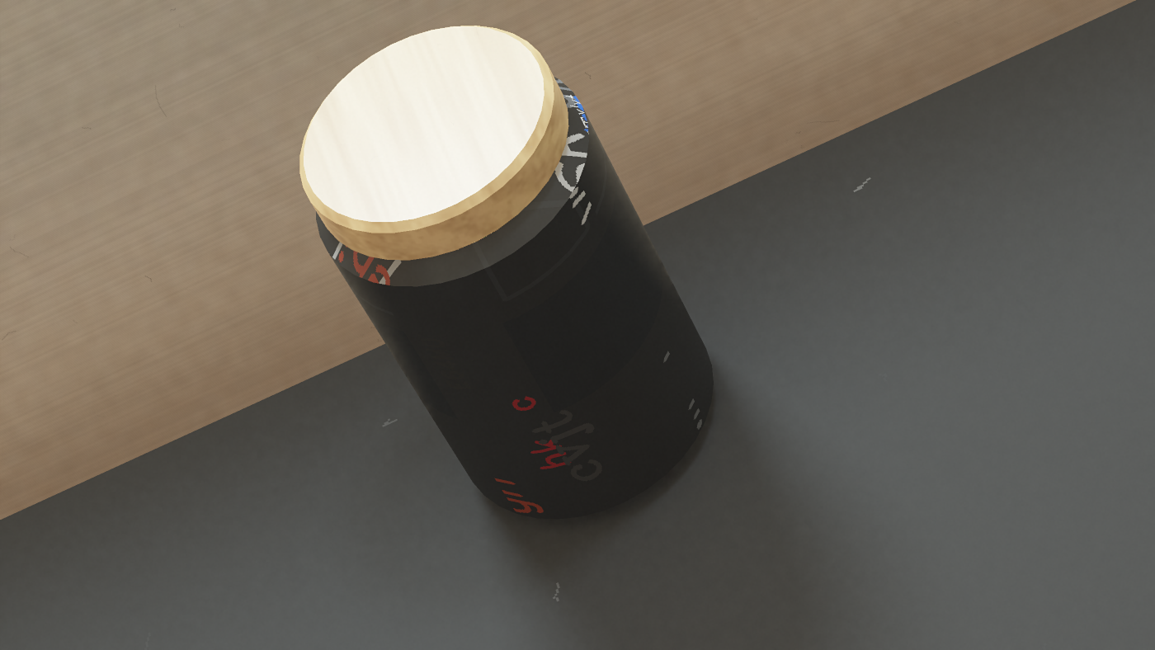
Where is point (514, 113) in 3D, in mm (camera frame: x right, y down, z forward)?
(-16, -54, 819)

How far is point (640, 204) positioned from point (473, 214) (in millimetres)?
290

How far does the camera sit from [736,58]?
1058 millimetres

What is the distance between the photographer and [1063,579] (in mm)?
832

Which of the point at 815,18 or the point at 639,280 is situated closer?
the point at 639,280

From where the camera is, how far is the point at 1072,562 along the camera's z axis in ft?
2.738

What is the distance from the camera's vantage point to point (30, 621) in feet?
3.120

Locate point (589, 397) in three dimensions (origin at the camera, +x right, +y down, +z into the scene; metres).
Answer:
(0.003, 0.019, 0.860)

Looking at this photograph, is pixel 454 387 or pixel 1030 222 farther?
pixel 1030 222

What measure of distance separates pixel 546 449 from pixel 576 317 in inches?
1.88

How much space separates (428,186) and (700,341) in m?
0.124

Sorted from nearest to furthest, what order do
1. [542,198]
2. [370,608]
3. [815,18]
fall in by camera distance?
[542,198], [370,608], [815,18]

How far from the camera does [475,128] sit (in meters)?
0.821

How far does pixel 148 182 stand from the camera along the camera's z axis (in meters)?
1.031

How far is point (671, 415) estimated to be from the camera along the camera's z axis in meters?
0.885

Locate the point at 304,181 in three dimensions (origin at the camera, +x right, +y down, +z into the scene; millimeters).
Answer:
(-71, -37, 832)

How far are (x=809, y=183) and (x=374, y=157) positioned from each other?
0.574 ft

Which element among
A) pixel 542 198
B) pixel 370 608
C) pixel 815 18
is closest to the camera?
pixel 542 198

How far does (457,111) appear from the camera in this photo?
2.714ft

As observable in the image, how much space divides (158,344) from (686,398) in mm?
258

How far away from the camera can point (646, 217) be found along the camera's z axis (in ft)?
3.601

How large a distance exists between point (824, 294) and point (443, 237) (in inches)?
6.09
